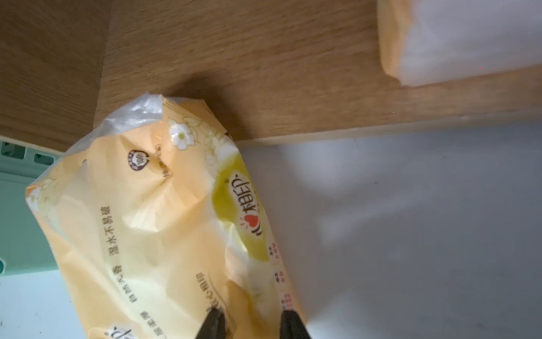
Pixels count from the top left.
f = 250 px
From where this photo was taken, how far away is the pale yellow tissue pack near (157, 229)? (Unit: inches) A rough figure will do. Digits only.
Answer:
4
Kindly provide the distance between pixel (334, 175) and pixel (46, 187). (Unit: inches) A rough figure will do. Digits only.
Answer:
5
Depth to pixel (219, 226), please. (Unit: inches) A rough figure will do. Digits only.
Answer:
4
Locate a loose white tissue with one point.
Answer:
can't see any loose white tissue
